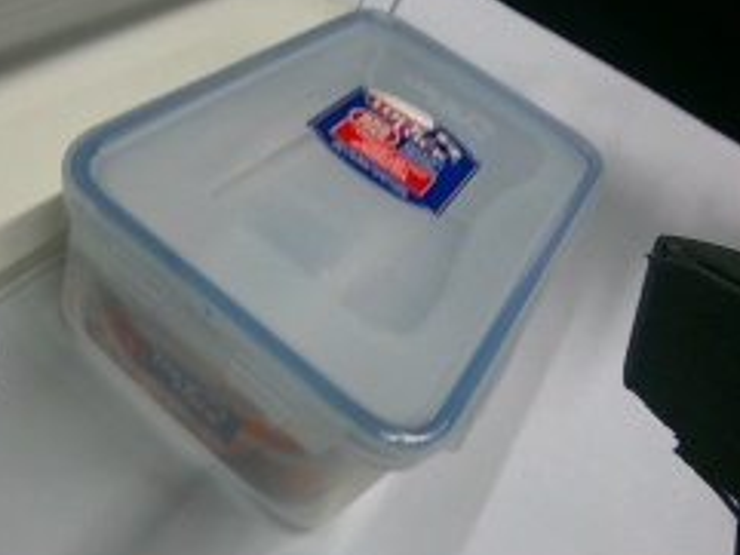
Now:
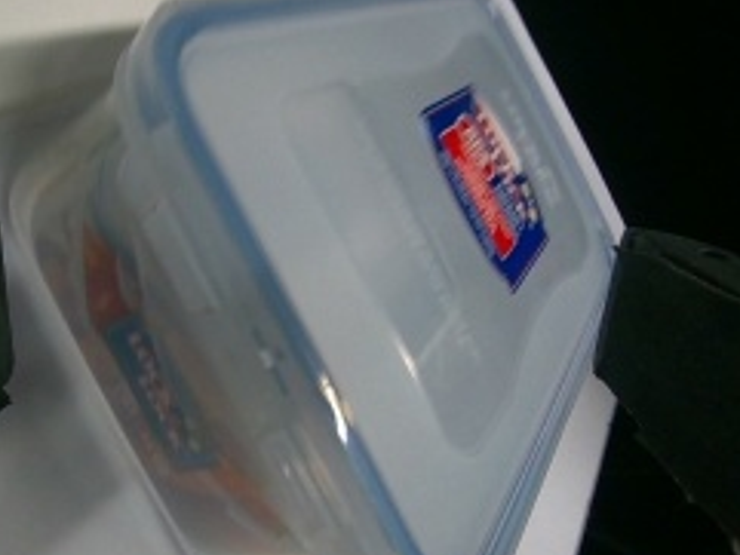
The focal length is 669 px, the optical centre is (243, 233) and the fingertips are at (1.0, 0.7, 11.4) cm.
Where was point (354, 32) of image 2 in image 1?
[242, 91]
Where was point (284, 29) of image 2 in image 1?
[178, 113]
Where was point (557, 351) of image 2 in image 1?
[514, 247]
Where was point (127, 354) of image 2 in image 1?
[159, 372]
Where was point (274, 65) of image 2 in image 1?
[174, 138]
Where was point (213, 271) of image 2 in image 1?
[149, 279]
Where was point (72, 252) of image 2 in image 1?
[102, 322]
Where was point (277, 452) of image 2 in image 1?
[238, 377]
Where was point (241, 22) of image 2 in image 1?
[134, 127]
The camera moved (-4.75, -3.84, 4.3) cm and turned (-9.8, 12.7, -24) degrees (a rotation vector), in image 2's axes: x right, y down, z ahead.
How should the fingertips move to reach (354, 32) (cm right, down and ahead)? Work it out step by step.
In image 1: (242, 91)
Lens distortion: small
Corrected for the turn = (242, 91) rotated by (9.8, -12.7, 24) degrees = (179, -54)
Shift in x = 179 - 354 = -175 px
Pixels from centre = 179 - 243 = -64 px
Depth = (focal length * move right - pixels from centre * move ahead) / shift = (669 * (-4.75) - (-64) * 4.3) / (-175) = (-3177.75 - (-275.2)) / (-175) = -2902.55 / (-175) = 16.6 cm
Right of the camera = (x - centre x) * depth / focal length = (354 - 243) * 16.6 / 669 = 2.8 cm
Down from the camera = (y - centre y) * depth / focal length = (32 - 233) * 16.6 / 669 = -5.0 cm
Offset = (right, down, depth) - fingertips = (2.8, -5.0, 16.6) - (1.0, 0.7, 11.4) = (1.8, -5.7, 5.2) cm
Between the fingers? no
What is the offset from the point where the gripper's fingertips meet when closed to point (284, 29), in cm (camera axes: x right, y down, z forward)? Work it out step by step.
In image 1: (178, 113)
Lens distortion: small
Corrected for the turn = (178, 113) rotated by (9.8, -12.7, 24) degrees = (105, -65)
Shift in x = 105 - 284 = -179 px
Pixels from centre = 105 - 243 = -138 px
Depth = (focal length * move right - pixels from centre * move ahead) / shift = (669 * (-4.75) - (-138) * 4.3) / (-179) = (-3177.75 - (-593.4)) / (-179) = -2584.35 / (-179) = 14.4 cm
Right of the camera = (x - centre x) * depth / focal length = (284 - 243) * 14.4 / 669 = 0.9 cm
Down from the camera = (y - centre y) * depth / focal length = (29 - 233) * 14.4 / 669 = -4.4 cm
Offset = (right, down, depth) - fingertips = (0.9, -4.4, 14.4) - (1.0, 0.7, 11.4) = (-0.1, -5.1, 3.0) cm
Between the fingers? no
